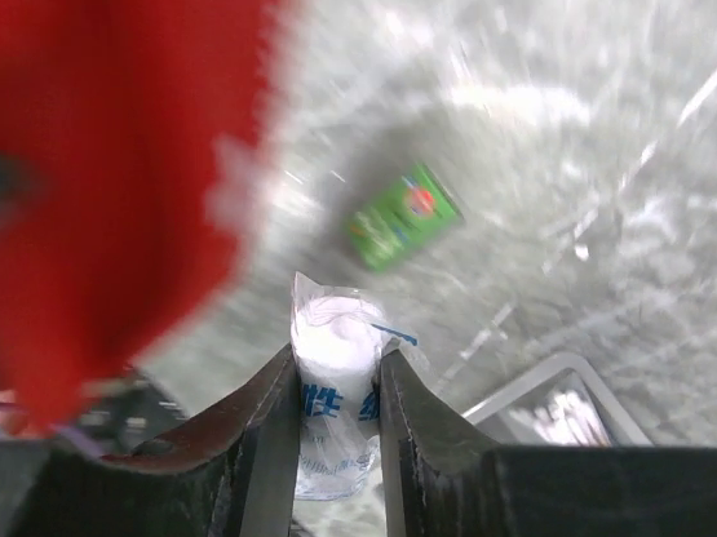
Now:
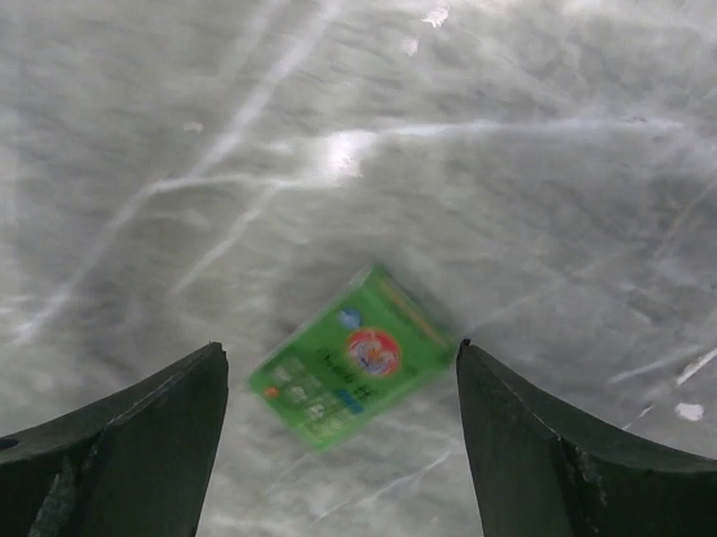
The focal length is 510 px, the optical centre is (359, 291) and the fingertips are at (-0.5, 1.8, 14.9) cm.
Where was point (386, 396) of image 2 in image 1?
[423, 231]
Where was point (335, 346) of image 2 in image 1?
[398, 197]
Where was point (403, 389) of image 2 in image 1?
[432, 225]
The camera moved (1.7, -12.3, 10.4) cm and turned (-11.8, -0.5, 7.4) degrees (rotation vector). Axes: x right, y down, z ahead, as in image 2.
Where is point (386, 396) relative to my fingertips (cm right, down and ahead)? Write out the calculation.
Match in image 1: (423, 231)
Lens distortion: small
With the camera's turn undone = (423, 231) rotated by (11.8, 0.5, -7.4) degrees = (415, 112)
Disparity in y = 112 - 396 = -284 px
Pixels from centre = 112 - 291 = -179 px
Depth = (focal length · move down - pixels from centre · move ahead) / disparity = (510 · (-12.3) - (-179) · 10.4) / (-284) = (-6273 - (-1861.6)) / (-284) = -4411.4 / (-284) = 15.5 cm
Right of the camera = (x - centre x) · depth / focal length = (386 - 359) · 15.5 / 510 = 0.8 cm
Down from the camera = (y - centre y) · depth / focal length = (396 - 291) · 15.5 / 510 = 3.2 cm
From the fingertips = (right, down, depth) - fingertips = (0.8, 3.2, 15.5) - (-0.5, 1.8, 14.9) = (1.3, 1.4, 0.6) cm
Is that point where the fingertips would close? maybe
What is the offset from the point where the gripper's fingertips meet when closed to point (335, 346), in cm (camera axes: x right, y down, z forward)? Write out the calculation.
Match in image 1: (398, 197)
Lens distortion: small
With the camera's turn undone = (398, 197) rotated by (11.8, 0.5, -7.4) degrees = (385, 78)
Disparity in y = 78 - 346 = -268 px
Pixels from centre = 78 - 291 = -213 px
Depth = (focal length · move down - pixels from centre · move ahead) / disparity = (510 · (-12.3) - (-213) · 10.4) / (-268) = (-6273 - (-2215.2)) / (-268) = -4057.8 / (-268) = 15.1 cm
Right of the camera = (x - centre x) · depth / focal length = (335 - 359) · 15.1 / 510 = -0.7 cm
Down from the camera = (y - centre y) · depth / focal length = (346 - 291) · 15.1 / 510 = 1.6 cm
From the fingertips = (right, down, depth) - fingertips = (-0.7, 1.6, 15.1) - (-0.5, 1.8, 14.9) = (-0.2, -0.2, 0.2) cm
Is that point where the fingertips would close? yes
